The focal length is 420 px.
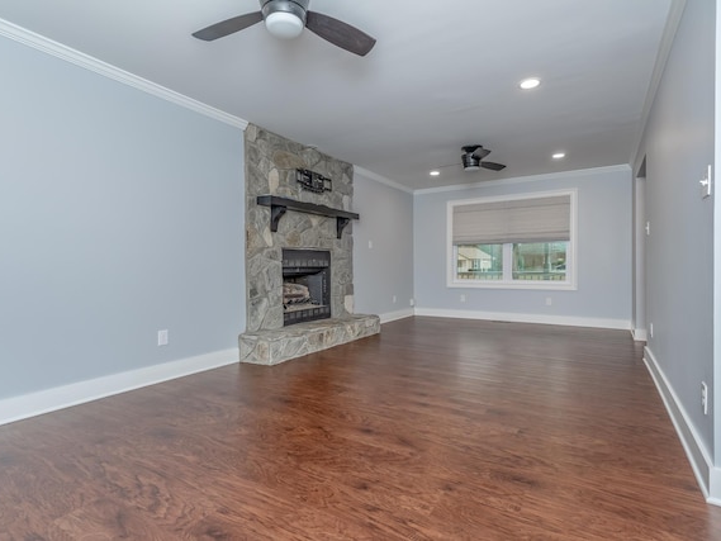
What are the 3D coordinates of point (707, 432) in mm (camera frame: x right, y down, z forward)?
(1448, 676, 1725)

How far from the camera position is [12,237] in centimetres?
257

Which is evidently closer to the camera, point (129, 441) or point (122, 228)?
point (129, 441)

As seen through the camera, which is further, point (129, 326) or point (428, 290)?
point (428, 290)

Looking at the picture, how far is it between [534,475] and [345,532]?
0.89 m

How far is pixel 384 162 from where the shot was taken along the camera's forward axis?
5.63 metres

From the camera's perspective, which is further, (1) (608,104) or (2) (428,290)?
(2) (428,290)

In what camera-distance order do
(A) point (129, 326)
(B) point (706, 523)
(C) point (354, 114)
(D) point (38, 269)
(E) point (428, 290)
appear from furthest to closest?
(E) point (428, 290)
(C) point (354, 114)
(A) point (129, 326)
(D) point (38, 269)
(B) point (706, 523)

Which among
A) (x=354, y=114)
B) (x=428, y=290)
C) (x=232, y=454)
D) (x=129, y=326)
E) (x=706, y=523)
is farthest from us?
(x=428, y=290)

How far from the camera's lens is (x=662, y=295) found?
286 centimetres

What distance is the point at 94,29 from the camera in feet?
8.35

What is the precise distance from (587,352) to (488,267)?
284 centimetres

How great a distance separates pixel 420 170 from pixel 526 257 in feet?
7.33

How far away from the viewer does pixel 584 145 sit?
4.75m

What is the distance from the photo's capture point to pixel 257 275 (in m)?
4.27

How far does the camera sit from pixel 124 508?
5.43 feet

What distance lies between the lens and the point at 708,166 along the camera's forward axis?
1.64 meters

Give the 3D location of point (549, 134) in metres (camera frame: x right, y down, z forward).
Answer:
(1.98, -1.42, 4.37)

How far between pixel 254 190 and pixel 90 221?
158 centimetres

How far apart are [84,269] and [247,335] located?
155 centimetres

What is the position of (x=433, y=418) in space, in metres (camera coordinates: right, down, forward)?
(0.44, 0.89, 2.51)

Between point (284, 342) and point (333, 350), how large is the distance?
27.2 inches

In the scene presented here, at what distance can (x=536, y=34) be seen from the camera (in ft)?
8.28
